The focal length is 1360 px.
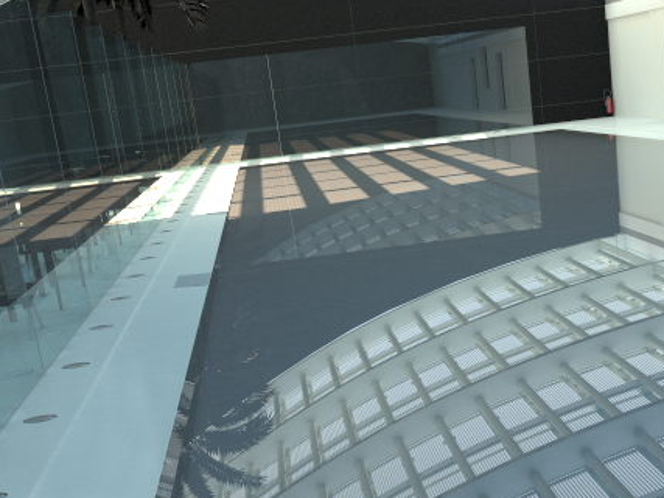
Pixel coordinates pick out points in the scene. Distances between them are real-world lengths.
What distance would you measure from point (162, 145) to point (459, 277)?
13.6 metres

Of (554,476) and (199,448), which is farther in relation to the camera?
(199,448)

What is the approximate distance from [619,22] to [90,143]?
89.2 ft

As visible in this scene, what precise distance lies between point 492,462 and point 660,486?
924mm

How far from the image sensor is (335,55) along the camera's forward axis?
38987 mm

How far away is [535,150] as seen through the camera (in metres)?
29.7

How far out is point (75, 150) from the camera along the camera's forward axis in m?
13.5

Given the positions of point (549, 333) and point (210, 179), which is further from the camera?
point (210, 179)

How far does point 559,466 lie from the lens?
5.93 meters

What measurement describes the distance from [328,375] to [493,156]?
69.2ft

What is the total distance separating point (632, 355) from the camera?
8042 mm

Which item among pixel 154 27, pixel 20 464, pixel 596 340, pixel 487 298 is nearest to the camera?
pixel 20 464

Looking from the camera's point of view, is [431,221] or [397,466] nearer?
[397,466]

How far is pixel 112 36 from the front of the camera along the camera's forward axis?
19.3m

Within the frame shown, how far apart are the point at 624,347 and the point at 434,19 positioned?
108 feet

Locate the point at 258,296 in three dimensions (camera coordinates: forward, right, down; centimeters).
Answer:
(1258, -66, 43)

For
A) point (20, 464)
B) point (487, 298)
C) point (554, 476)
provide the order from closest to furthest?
point (554, 476) < point (20, 464) < point (487, 298)

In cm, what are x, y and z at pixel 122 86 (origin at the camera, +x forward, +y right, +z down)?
(1934, -274, -205)

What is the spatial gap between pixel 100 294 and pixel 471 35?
2717cm

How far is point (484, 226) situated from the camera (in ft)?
52.8

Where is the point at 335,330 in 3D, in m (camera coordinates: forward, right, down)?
(10.25, 0.02, 0.60)

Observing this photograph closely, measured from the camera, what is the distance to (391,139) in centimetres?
3929

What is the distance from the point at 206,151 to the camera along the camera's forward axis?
128 ft
